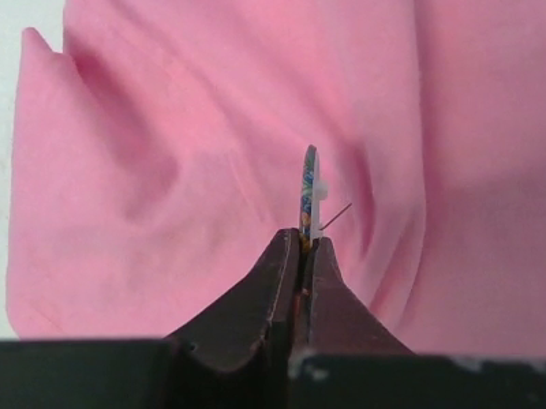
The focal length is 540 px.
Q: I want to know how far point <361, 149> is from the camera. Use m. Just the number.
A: 0.186
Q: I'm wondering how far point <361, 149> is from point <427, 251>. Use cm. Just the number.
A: 4.3
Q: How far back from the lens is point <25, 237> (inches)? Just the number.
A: 10.8
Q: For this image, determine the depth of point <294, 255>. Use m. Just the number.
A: 0.125
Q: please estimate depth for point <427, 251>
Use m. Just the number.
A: 0.183
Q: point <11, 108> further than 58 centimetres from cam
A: No
